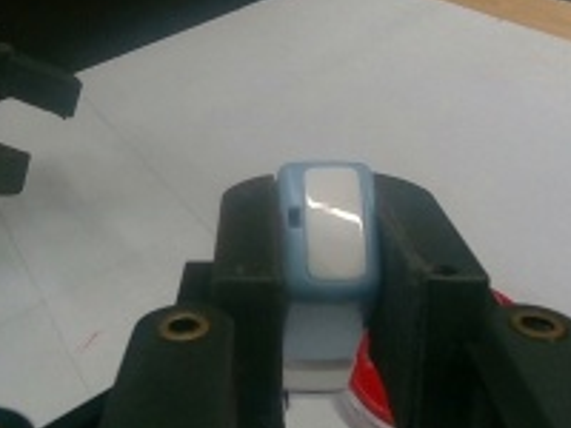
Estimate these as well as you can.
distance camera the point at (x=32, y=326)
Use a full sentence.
In this image, the depth of the point at (x=32, y=326) is roughly 300 mm.
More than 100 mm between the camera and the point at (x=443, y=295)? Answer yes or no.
no
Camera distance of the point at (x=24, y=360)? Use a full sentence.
The distance between the camera and the point at (x=24, y=360) comes out to 284 mm.
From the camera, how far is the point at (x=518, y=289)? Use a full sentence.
By my estimate, the point at (x=518, y=289) is 276 mm from the camera.
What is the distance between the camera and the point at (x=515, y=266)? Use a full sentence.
From the lens, the point at (x=515, y=266) is about 286 mm away.
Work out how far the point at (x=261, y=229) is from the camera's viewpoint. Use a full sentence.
The depth of the point at (x=261, y=229) is 86 mm.
